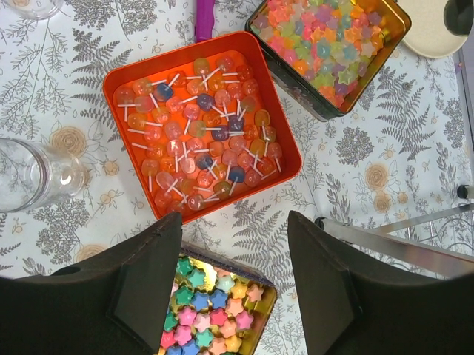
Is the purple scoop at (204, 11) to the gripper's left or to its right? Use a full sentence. With the gripper as reference, the purple scoop at (204, 11) sits to the left.
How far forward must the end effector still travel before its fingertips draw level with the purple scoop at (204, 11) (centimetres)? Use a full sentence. Looking down the gripper's axis, the fingertips are behind the purple scoop at (204, 11) by 32.3 centimetres.
